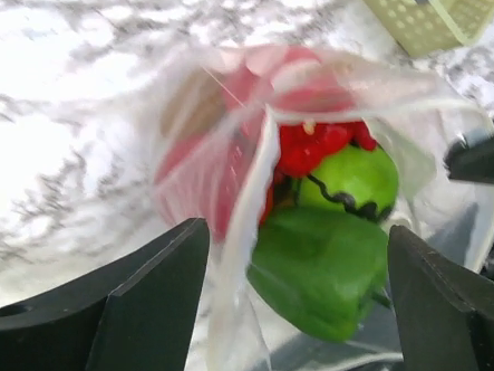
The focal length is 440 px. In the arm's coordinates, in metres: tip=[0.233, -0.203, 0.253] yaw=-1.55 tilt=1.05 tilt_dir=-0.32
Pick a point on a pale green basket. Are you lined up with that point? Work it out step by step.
Pale green basket: at (427, 18)
Spot straight below the gripper: (238, 231)
Offset right in the picture ~ 0.232 m
Offset up in the picture ~ 0.198 m
Picture right, in the arm's axes = (cos(yaw), sin(yaw)) = (cos(-1.55), sin(-1.55)) = (0.021, -1.000)
Picture up, in the arm's axes = (-sin(yaw), cos(yaw)) = (1.000, 0.021)
Move = offset right * picture right + offset up * picture up = 0.232 * (0.021, -1.000) + 0.198 * (1.000, 0.021) = (0.203, -0.228) m
New position = tip + move = (0.233, -0.203) + (0.203, -0.228) = (0.436, -0.431) m
Length of the move = sqrt(0.203**2 + (-0.228)**2) = 0.305 m
Lined up (within 0.02 m)? 0.305 >= 0.02, so no
